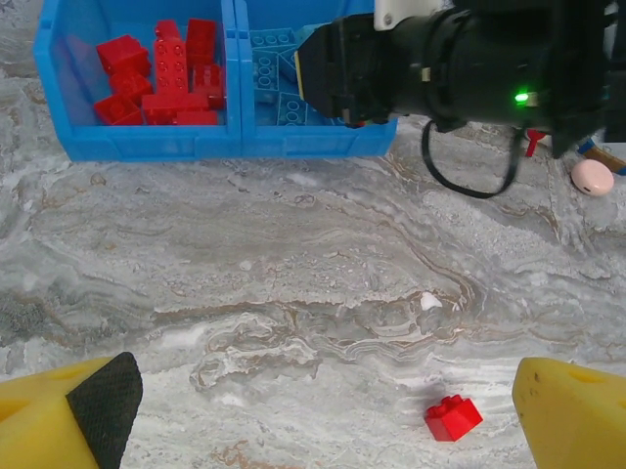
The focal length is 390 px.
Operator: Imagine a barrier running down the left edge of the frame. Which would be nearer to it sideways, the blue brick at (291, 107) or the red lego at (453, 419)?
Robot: the blue brick
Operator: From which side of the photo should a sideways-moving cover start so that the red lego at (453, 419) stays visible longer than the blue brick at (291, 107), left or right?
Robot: left
